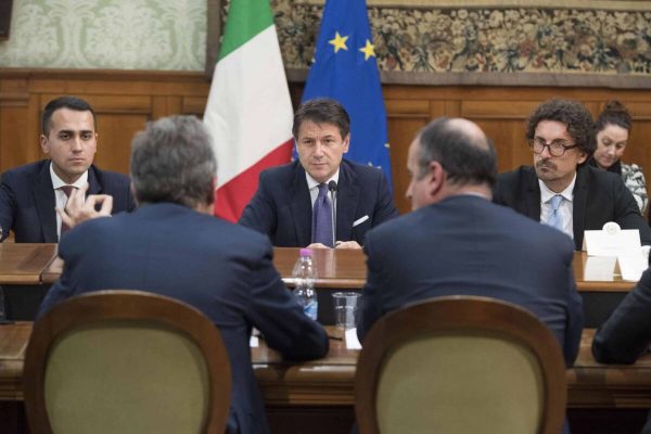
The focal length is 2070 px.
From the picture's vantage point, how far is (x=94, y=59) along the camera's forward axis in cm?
1108

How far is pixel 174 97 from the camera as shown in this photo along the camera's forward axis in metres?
11.2

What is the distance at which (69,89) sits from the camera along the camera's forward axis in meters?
11.1

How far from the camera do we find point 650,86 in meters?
11.3

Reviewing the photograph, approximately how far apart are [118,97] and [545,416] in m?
7.45

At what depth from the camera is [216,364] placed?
3937 millimetres

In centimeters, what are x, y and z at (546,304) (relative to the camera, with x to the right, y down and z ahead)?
(44, 18, 417)

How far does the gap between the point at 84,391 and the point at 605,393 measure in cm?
130

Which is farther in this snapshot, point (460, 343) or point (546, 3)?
point (546, 3)

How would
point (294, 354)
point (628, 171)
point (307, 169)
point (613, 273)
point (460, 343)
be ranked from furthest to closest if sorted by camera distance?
point (628, 171) > point (307, 169) > point (613, 273) > point (294, 354) > point (460, 343)

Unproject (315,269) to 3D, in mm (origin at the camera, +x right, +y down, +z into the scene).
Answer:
(-30, 155, 6121)

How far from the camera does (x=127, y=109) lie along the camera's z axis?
11.2m

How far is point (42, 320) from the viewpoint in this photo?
3883 millimetres

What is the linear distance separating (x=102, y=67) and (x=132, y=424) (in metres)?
7.26

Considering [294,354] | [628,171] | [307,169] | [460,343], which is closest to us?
[460,343]

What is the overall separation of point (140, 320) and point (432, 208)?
69cm

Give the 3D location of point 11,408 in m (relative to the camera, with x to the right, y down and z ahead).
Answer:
(-0.79, 0.48, 5.20)

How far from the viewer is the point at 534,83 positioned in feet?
36.8

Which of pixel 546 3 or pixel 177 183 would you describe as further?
pixel 546 3

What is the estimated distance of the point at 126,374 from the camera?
12.9 feet

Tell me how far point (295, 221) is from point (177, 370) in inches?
157

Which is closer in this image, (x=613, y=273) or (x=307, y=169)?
(x=613, y=273)

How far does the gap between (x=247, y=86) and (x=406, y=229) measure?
6573 mm
